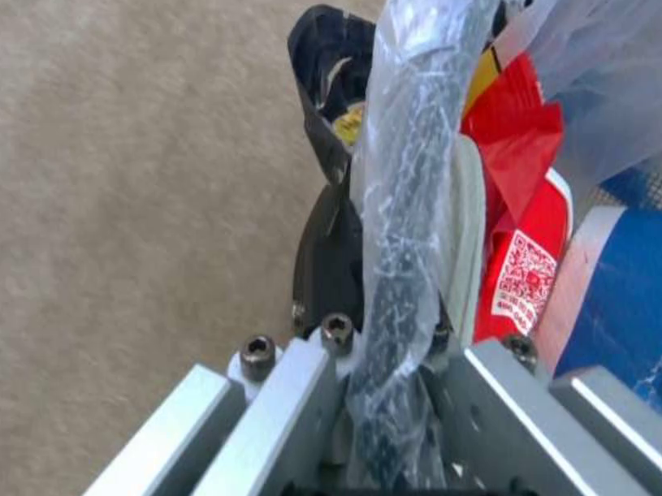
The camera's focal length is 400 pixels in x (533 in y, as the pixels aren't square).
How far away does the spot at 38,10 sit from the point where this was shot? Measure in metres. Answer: 0.386
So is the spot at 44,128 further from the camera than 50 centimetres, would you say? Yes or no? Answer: no
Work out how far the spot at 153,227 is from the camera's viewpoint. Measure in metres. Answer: 0.353
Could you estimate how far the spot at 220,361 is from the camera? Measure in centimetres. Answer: 33.6
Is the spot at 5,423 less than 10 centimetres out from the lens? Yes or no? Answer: no
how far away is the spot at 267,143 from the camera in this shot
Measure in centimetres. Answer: 41.3
